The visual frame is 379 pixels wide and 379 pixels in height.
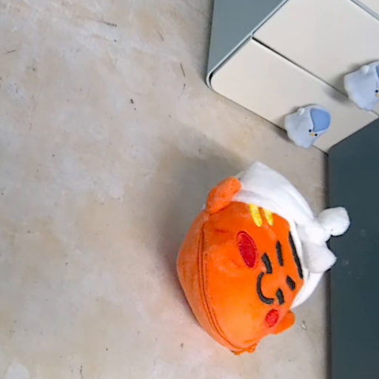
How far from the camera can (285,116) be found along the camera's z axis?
42.1cm

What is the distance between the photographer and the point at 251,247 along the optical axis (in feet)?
0.94

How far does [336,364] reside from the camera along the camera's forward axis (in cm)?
36.3

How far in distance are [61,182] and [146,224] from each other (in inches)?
2.47

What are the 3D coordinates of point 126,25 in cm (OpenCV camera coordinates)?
(-5.1, -11.4, 38.5)

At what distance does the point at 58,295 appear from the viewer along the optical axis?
10.65 inches

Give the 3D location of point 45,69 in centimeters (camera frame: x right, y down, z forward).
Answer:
(-9.7, -7.3, 32.5)

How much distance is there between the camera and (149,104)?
1.206 feet

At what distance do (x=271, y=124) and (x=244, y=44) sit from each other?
0.08m

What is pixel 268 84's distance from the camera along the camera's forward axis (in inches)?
15.67

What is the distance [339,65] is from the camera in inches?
14.94

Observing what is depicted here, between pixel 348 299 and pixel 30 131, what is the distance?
25.0 cm

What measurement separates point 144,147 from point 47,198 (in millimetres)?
86

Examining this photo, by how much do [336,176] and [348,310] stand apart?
0.362 ft

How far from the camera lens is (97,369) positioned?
268 mm

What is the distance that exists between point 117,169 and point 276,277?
0.12m

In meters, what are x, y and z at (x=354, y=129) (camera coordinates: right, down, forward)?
(0.126, -0.041, 0.431)

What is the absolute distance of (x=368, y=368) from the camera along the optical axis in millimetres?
344
